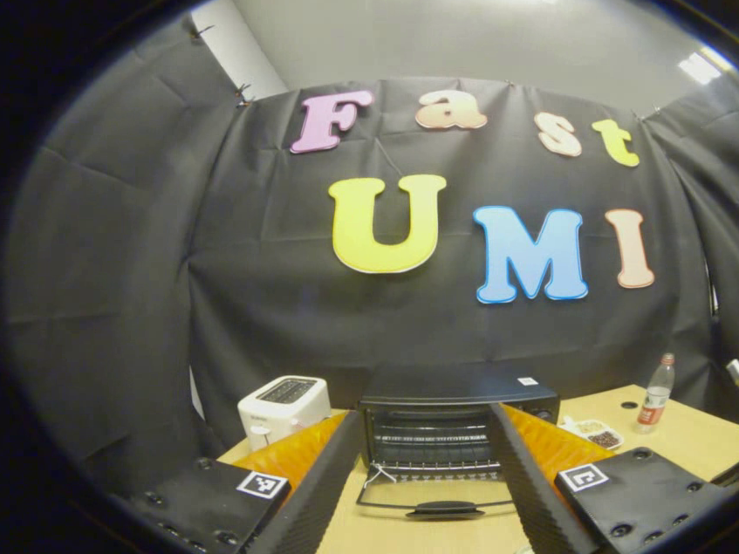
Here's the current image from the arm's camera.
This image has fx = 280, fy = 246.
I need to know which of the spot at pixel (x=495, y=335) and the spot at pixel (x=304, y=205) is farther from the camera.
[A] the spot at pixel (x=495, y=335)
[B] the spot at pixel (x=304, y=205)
[B]
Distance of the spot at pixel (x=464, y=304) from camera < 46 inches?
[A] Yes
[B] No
[A]
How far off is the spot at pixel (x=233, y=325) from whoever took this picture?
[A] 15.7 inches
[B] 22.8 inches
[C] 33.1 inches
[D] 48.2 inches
[C]
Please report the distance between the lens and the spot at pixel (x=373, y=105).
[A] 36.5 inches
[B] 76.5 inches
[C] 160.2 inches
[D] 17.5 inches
[A]
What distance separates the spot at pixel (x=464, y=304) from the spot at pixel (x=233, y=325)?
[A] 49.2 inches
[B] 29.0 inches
[B]
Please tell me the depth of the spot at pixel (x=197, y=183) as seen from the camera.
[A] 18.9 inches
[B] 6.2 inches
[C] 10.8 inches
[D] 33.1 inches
[D]
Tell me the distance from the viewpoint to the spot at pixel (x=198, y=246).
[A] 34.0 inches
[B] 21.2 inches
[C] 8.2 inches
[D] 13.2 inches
[A]
